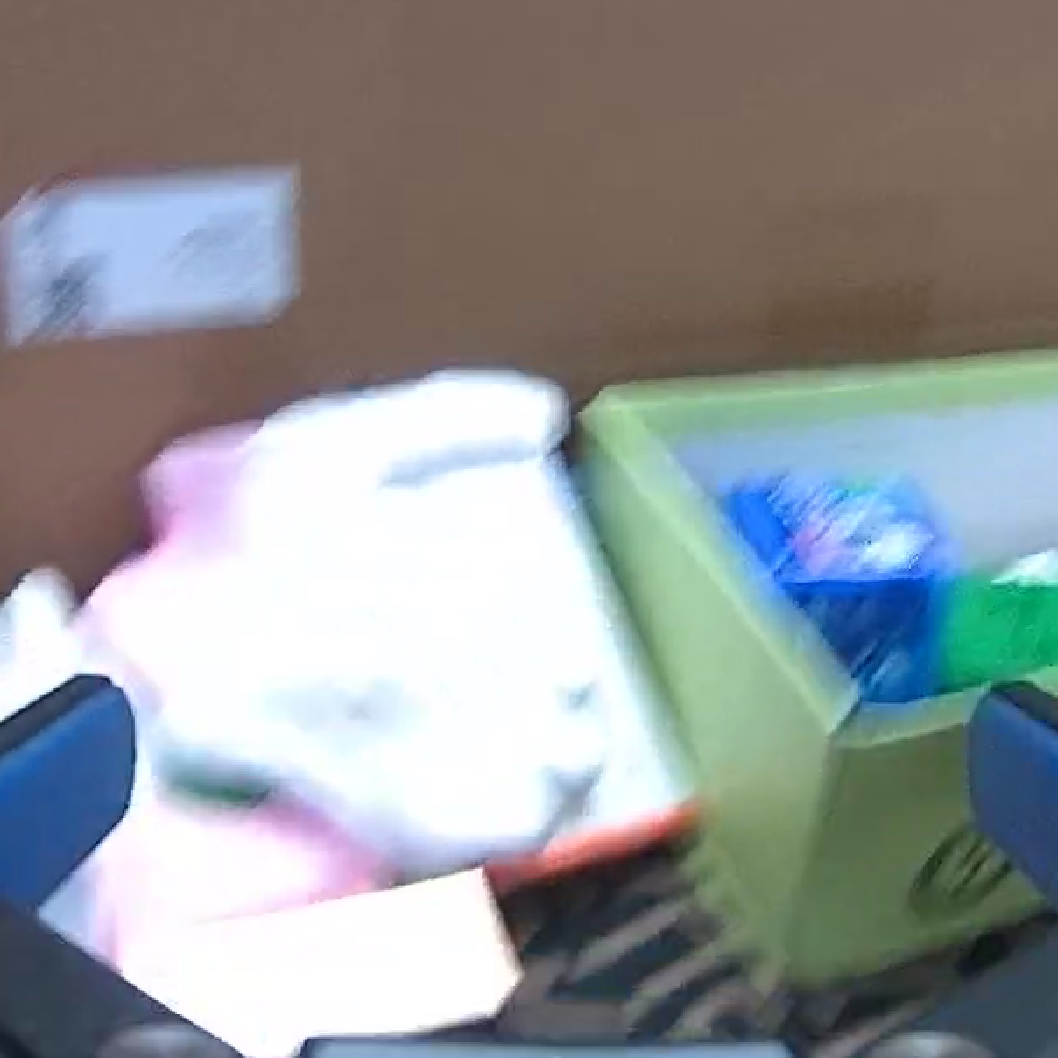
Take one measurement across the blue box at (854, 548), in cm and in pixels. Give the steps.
Physical span ≈ 6.5 cm
Endpoints: (798, 476), (939, 657)
Span in the image = sqrt((939 - 798)^2 + (657 - 476)^2) = 229 px
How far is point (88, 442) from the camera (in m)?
0.370
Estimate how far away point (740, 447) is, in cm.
40.6
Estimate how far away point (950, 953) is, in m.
0.298
